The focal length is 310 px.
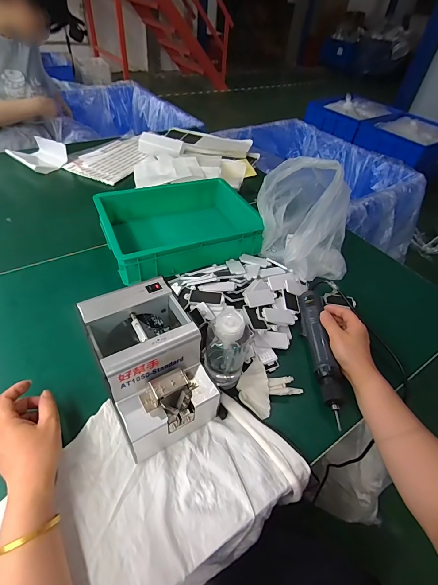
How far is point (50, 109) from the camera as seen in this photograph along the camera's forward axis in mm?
1082

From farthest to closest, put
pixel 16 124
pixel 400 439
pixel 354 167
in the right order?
pixel 354 167 > pixel 16 124 > pixel 400 439

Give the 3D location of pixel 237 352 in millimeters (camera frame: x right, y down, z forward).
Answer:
(30, 97, 494)

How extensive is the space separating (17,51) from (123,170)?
23.91 inches

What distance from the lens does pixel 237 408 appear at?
0.46 m

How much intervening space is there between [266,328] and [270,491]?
25.0 cm

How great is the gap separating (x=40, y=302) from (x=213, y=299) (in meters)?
0.33

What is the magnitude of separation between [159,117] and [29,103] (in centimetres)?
61.6

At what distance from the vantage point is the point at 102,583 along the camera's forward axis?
32.6 centimetres

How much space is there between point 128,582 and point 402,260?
1.41m

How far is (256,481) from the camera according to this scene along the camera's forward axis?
0.41 m

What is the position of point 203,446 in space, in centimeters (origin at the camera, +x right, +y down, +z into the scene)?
(-2.1, 21.5, 43.1)

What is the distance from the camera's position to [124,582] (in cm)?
32.9

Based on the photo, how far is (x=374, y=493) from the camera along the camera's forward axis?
84.0cm

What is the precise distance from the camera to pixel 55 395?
470 millimetres

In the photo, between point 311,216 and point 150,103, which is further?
point 150,103

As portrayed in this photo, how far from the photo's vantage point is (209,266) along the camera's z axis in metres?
0.67

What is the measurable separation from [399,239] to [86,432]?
121.2 cm

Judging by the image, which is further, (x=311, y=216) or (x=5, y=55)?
(x=5, y=55)

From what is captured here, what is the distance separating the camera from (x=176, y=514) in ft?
1.22

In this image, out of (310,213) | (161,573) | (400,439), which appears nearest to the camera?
(161,573)

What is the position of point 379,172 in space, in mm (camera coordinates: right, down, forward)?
(637, -476, 1224)

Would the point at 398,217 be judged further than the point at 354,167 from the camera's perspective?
No
